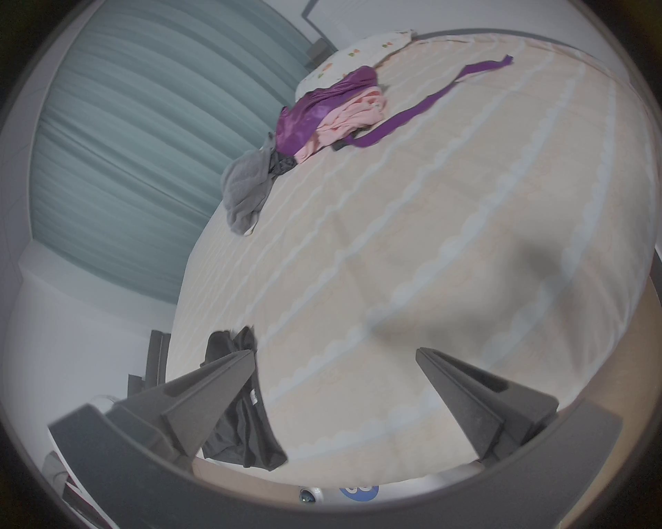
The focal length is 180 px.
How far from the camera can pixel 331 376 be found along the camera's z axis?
0.151 m

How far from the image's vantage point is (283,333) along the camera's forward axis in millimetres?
215

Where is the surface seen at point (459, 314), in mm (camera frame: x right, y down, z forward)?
(90, 35, 106)

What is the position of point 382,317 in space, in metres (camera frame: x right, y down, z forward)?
(0.044, 0.044, 0.144)

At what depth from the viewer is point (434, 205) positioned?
0.486 feet

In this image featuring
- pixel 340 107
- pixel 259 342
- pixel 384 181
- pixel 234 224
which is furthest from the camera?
pixel 234 224

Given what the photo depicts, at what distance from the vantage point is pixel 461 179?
136 mm

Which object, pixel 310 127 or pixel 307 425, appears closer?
pixel 307 425

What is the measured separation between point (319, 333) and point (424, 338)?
4.12 inches

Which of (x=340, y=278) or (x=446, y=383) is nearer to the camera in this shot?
(x=446, y=383)

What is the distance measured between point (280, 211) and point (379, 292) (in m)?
0.281

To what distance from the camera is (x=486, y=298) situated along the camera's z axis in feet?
0.320

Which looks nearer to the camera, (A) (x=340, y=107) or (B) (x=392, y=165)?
(B) (x=392, y=165)

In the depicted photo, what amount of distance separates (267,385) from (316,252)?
0.189 metres

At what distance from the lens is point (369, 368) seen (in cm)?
13.3

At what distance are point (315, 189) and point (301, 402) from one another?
0.308 m

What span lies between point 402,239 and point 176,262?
2.368 metres

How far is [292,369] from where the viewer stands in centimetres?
18.4

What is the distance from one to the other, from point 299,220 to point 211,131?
4.862 feet

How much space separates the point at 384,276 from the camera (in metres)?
0.157

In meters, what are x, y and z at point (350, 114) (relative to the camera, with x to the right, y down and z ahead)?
(0.034, -0.268, 0.260)

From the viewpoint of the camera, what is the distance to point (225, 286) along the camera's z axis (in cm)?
40.7

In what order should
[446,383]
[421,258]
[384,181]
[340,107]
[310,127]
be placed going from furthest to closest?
[310,127]
[340,107]
[384,181]
[421,258]
[446,383]
